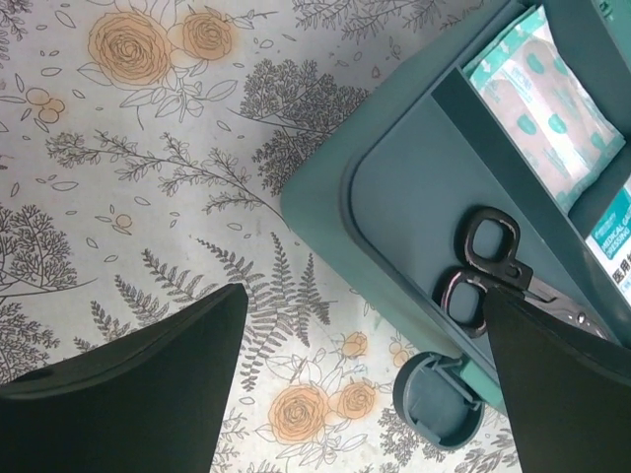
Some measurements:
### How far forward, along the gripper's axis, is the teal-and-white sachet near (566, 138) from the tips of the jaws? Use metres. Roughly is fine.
Around 0.09 m forward.

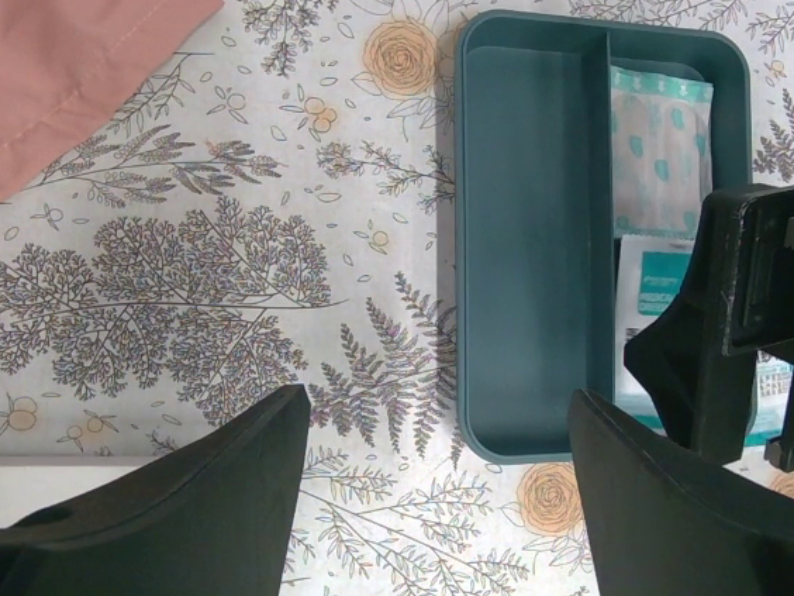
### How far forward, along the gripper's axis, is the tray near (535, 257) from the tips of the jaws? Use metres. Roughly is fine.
Around 0.15 m forward.

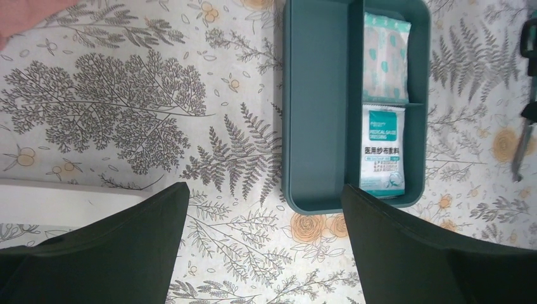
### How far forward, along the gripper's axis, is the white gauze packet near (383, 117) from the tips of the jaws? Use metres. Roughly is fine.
Around 0.14 m forward.

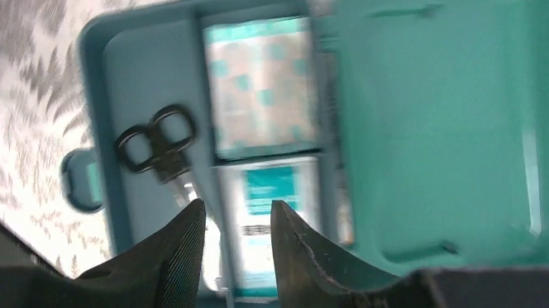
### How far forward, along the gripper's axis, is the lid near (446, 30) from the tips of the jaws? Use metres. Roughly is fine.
Around 0.18 m forward.

